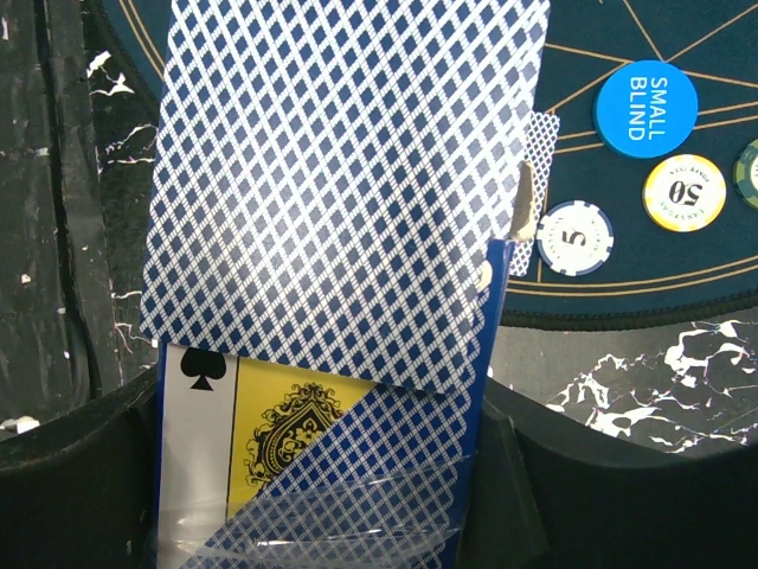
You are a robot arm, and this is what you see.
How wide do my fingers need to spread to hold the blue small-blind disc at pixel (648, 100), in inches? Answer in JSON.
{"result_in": 2.1}

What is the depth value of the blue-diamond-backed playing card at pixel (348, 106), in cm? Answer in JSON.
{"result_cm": 9.0}

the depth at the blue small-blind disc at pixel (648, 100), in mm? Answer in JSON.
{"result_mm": 264}

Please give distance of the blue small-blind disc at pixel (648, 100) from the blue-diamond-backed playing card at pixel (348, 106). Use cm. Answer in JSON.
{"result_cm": 24.9}

